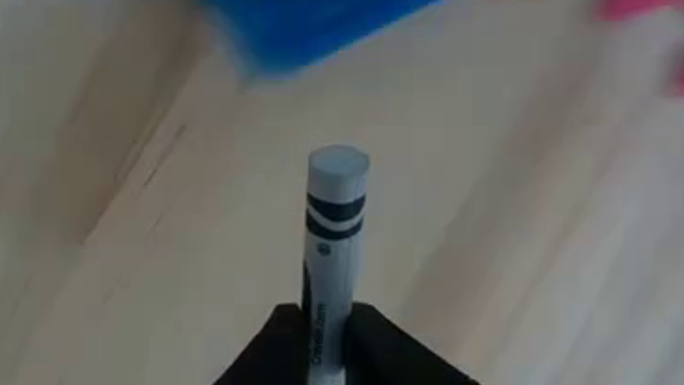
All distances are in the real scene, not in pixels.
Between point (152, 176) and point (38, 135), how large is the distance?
0.111ft

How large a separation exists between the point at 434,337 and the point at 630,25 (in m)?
0.14

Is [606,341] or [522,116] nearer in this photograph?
[522,116]

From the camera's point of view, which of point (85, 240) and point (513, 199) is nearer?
point (85, 240)

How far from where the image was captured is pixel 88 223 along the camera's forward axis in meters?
0.17

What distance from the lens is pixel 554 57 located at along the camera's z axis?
0.23 metres

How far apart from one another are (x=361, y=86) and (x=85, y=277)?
0.10 metres

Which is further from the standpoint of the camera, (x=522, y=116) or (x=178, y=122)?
(x=522, y=116)

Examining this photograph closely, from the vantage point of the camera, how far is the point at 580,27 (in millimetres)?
235

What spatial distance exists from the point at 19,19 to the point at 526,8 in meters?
0.17

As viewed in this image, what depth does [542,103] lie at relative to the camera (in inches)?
9.24

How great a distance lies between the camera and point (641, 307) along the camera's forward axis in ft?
0.92

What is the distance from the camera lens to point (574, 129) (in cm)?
24.3

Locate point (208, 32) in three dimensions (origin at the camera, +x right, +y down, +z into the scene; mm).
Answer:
(-39, -47, 177)

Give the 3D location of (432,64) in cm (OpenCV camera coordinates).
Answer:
(2.9, -4.3, 21.2)

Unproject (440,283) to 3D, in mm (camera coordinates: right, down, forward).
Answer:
(35, 34, 230)

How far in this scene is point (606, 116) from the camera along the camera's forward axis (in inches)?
9.81

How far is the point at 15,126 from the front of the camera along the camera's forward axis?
0.16 m

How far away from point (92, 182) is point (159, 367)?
0.06 meters

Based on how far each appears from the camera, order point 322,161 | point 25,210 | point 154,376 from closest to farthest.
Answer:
point 322,161
point 25,210
point 154,376

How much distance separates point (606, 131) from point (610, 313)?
7.9 centimetres

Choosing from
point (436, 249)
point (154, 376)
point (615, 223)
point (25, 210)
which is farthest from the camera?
point (615, 223)

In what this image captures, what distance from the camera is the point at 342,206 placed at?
0.290 ft
